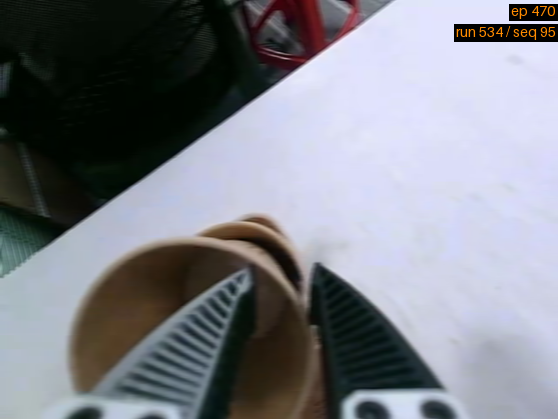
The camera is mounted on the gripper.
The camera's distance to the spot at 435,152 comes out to 13.3 inches.
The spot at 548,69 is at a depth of 13.6 inches.
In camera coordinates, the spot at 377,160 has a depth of 13.6 inches.
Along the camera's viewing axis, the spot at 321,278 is 5.0 inches out.
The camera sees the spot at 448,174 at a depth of 13.0 inches.
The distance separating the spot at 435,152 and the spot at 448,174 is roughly 0.9 inches.
